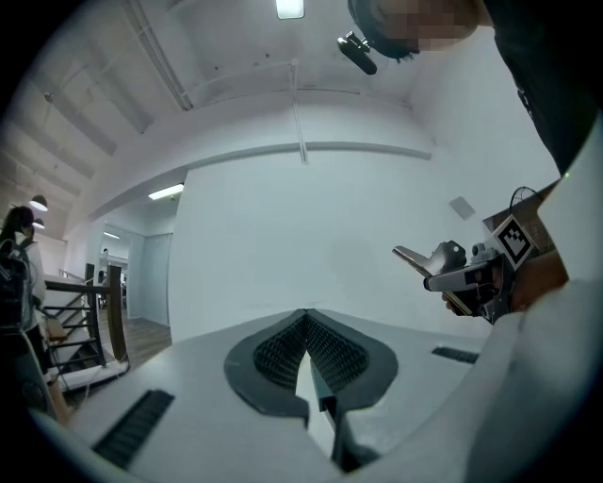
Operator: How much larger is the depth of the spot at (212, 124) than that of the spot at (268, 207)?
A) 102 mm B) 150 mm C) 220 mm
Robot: C)
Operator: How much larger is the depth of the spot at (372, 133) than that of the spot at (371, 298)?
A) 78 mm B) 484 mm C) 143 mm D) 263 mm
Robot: D)
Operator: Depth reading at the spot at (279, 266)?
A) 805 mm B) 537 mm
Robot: A)
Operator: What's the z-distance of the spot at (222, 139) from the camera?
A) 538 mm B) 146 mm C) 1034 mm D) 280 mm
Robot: C)
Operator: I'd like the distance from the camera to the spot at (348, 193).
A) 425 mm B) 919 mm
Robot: B)
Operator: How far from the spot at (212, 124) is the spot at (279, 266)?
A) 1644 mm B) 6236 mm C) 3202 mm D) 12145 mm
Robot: A)
